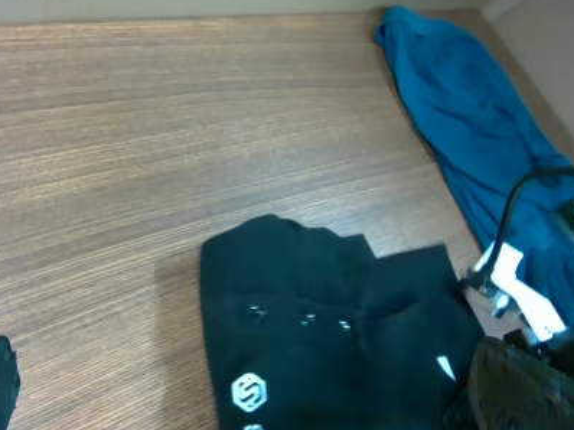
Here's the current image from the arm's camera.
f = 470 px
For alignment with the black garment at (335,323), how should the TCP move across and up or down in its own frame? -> Go 6.7 centimeters right and 17.3 centimeters down.
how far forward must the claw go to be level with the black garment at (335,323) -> The black garment at (335,323): 20.5 centimeters.
